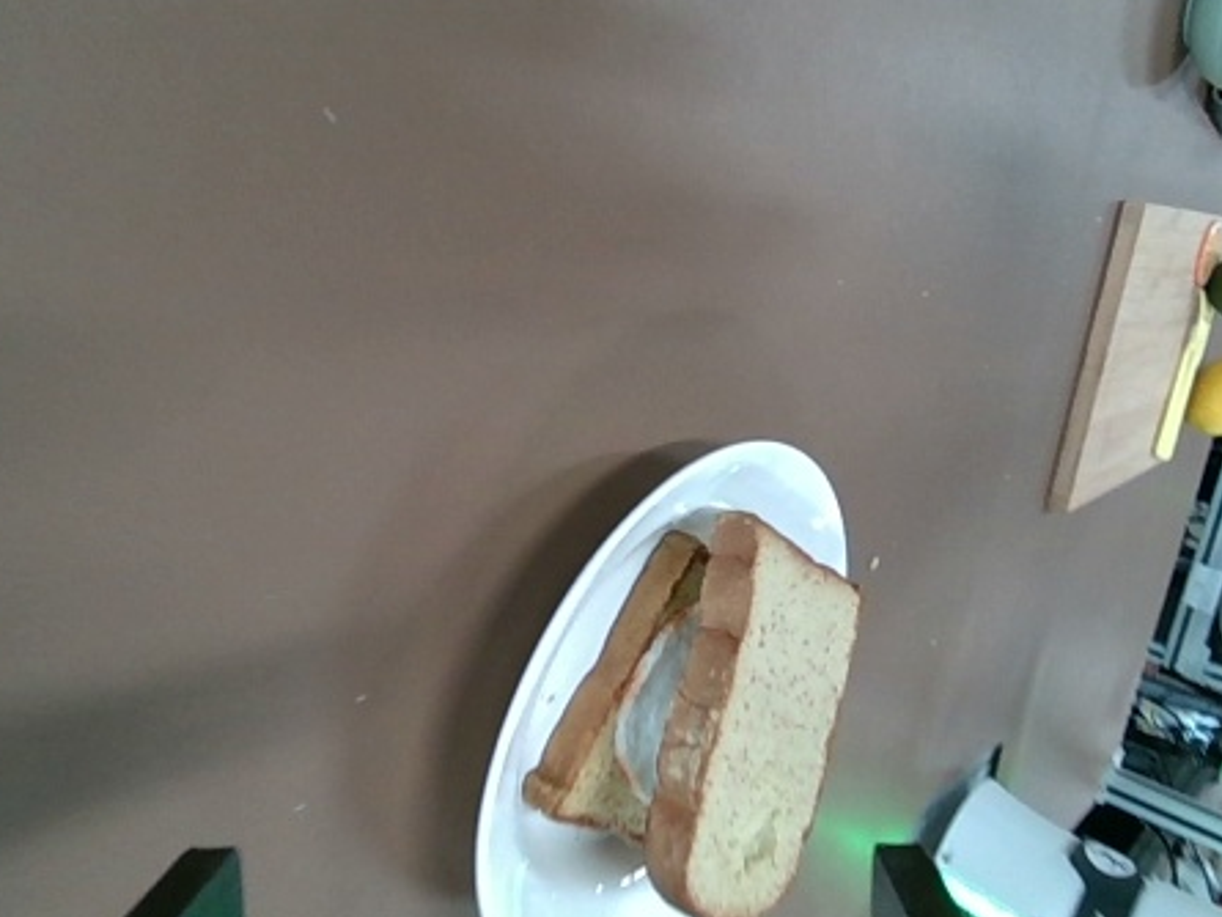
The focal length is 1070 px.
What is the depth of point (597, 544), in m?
0.387
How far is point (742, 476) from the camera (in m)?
0.396
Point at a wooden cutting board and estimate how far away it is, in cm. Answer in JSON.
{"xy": [1146, 303], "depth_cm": 82.3}
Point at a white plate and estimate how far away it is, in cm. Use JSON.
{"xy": [572, 912], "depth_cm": 40.0}
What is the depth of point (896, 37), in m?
0.450
